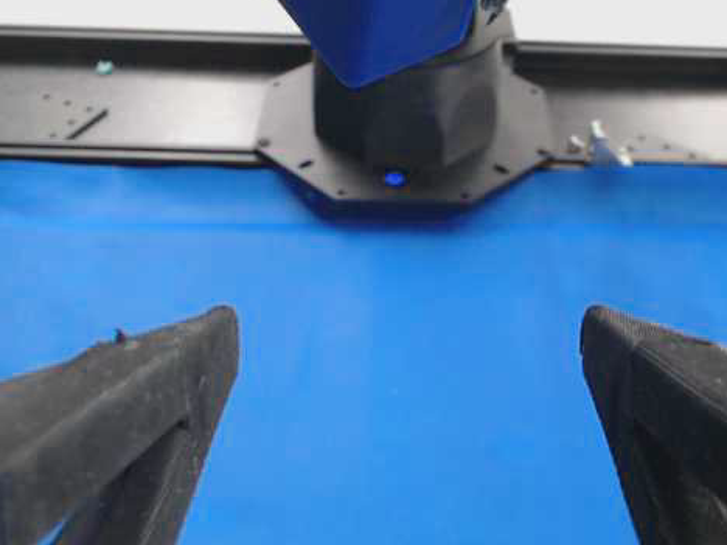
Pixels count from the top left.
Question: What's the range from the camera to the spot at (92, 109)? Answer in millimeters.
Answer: 743 mm

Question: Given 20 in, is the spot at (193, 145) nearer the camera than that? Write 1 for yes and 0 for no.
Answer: 0

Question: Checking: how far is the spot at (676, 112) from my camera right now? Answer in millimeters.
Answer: 741 mm

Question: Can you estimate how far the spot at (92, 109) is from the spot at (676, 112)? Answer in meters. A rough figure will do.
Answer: 0.44 m

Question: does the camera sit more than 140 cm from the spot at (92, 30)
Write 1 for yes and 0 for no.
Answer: 0

